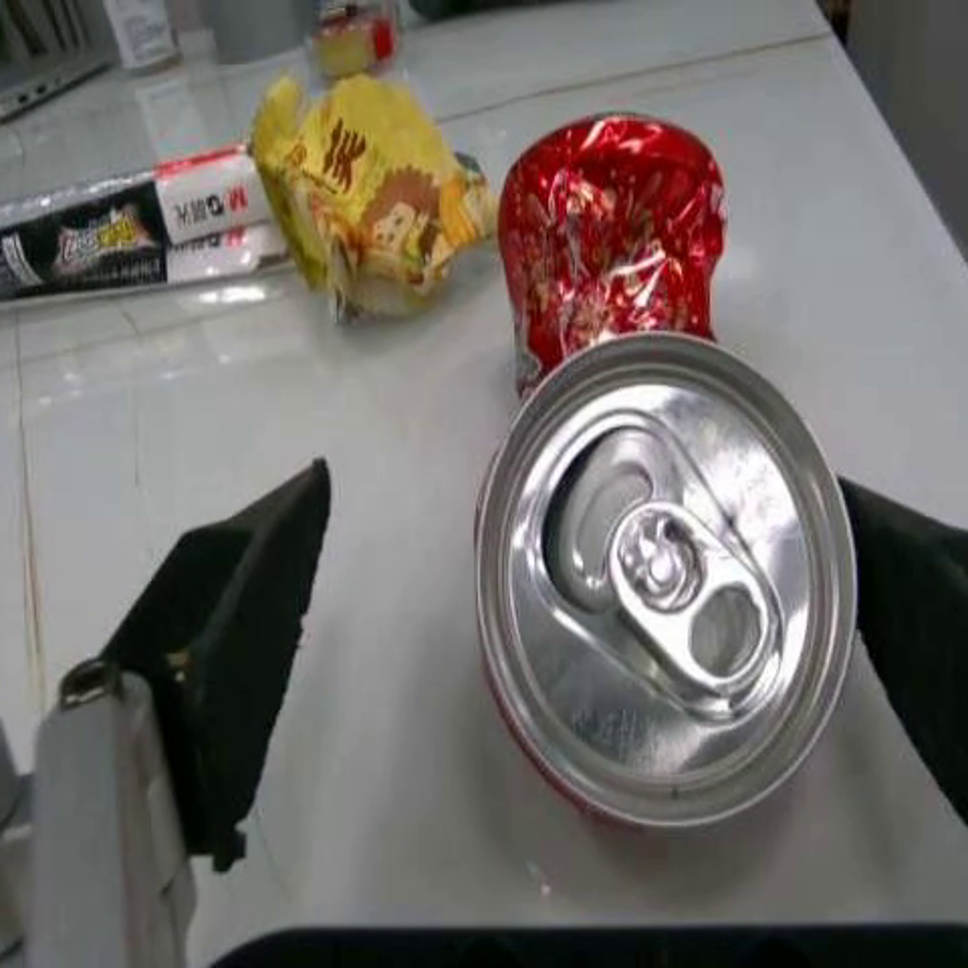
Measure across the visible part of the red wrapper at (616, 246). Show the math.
True span ≈ 5.4 cm
Edge pixels: (503, 261), (725, 232)
Span in pixels = √((725 - 503)² + (261 - 232)²) = 224 px
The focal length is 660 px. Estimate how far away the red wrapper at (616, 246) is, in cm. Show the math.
Distance from the camera = focal length × true span / span in pixels = 660 × 5.4 / 224 = 15.9 cm
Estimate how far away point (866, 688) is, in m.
0.112
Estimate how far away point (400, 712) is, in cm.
12.6
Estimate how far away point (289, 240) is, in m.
0.248
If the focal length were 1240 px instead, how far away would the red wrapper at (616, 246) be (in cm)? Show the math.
Distance from the camera = focal length × true span / span in pixels = 1240 × 5.4 / 224 = 29.9 cm
